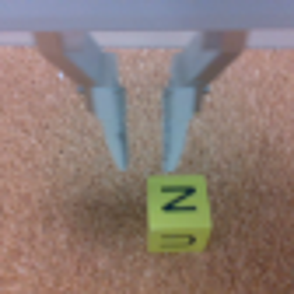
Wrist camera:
the yellow block width (real): 33 millimetres
the yellow block distance from lens: 209 millimetres
